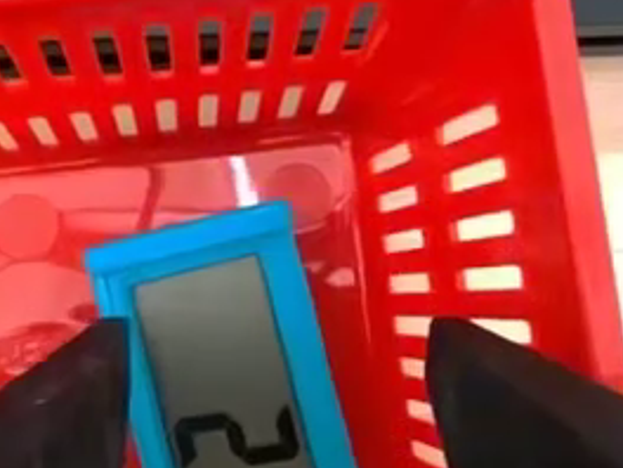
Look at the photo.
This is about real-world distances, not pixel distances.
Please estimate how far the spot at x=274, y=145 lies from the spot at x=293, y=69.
Approximately 2.8 cm.
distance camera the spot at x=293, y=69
11.1 cm from the camera.
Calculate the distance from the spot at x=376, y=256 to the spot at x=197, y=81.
Roughly 4.6 cm.
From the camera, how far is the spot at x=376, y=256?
Maybe 13.6 cm.
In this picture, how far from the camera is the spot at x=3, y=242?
12.7 cm.
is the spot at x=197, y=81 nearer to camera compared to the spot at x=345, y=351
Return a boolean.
true
